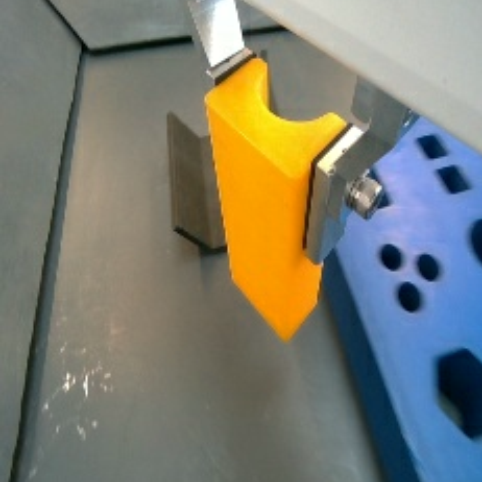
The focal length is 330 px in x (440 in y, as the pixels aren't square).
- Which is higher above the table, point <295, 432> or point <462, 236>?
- It's point <462, 236>.
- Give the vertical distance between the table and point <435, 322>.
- It's 50 millimetres up.
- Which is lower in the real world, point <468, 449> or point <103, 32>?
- It's point <103, 32>.
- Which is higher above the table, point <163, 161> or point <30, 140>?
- It's point <30, 140>.
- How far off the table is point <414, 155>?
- Its height is 50 millimetres.
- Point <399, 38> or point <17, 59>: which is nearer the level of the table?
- It's point <17, 59>.
